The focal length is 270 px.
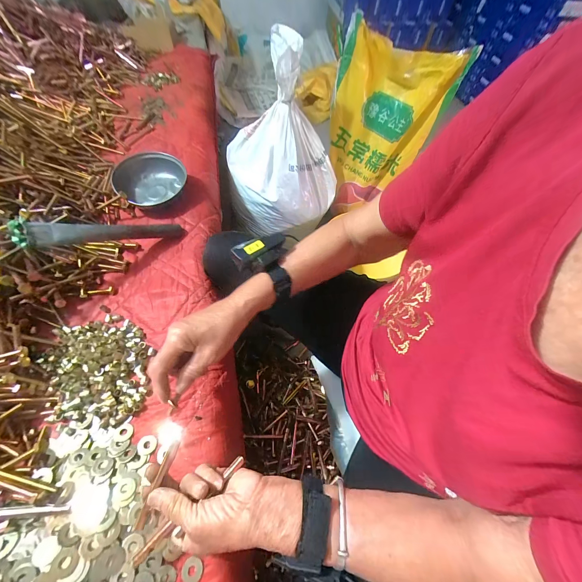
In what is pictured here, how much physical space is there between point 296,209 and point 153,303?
0.48 m

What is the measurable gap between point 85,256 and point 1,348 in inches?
6.89

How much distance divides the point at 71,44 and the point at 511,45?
2.24 metres

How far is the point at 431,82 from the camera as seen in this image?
25.00 inches

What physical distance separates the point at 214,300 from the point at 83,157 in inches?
19.33

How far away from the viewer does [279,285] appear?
1.119 ft

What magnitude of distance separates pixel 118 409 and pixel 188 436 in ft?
0.33

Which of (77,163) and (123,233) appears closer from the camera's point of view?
(123,233)

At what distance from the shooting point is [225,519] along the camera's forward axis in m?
0.24

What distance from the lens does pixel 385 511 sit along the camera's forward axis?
0.26 m

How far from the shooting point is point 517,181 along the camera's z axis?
19.0 centimetres

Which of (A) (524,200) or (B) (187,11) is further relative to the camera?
(B) (187,11)

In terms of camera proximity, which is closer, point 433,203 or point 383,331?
point 433,203

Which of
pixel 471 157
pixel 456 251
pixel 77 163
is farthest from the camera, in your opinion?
pixel 77 163

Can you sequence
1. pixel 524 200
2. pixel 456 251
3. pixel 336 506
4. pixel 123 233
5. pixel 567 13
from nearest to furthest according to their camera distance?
pixel 524 200, pixel 456 251, pixel 336 506, pixel 123 233, pixel 567 13

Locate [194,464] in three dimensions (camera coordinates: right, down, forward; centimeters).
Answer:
(-11.8, 21.3, 32.7)

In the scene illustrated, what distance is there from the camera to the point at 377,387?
344 millimetres

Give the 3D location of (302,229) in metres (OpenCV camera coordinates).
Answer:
(0.035, -0.194, 0.841)

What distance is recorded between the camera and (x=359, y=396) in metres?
0.37

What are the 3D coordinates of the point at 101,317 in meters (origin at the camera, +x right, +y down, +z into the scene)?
(-0.303, 0.042, 0.426)

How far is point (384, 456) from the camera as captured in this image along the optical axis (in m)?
0.35

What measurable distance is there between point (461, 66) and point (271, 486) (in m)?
0.86

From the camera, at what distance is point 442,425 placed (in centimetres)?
24.3
